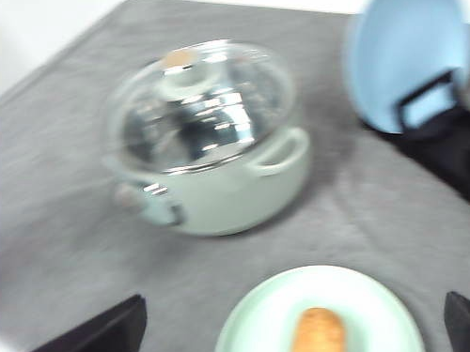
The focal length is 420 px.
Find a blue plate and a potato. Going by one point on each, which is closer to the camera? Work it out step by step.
Blue plate: at (412, 37), depth ≈ 56.3 cm
Potato: at (318, 349), depth ≈ 38.5 cm
Depths: 38.5 < 56.3
Closer to the camera: potato
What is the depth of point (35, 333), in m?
0.504
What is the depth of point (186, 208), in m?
0.477
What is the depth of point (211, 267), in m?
0.522
